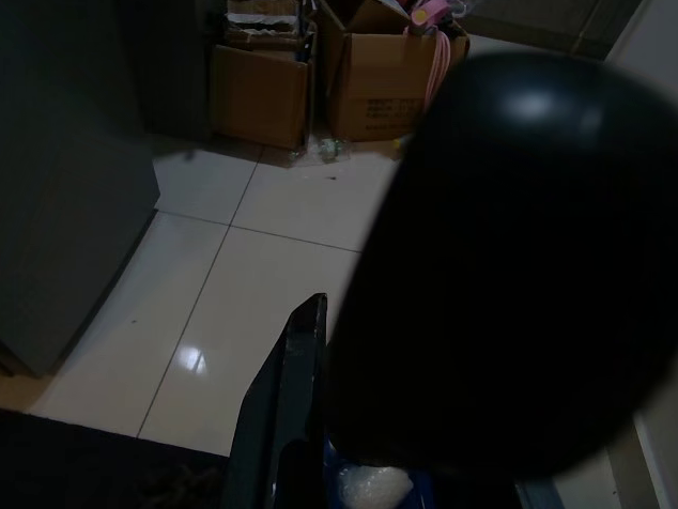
Between point (359, 16) and point (71, 416), the one lying at greater depth is point (359, 16).
Point (329, 155) is at a depth of 121.7 cm.
Of point (345, 168) and point (371, 25), the lower depth value goes to point (371, 25).
Between point (345, 168) and point (71, 416), the distance is 86.1 cm.
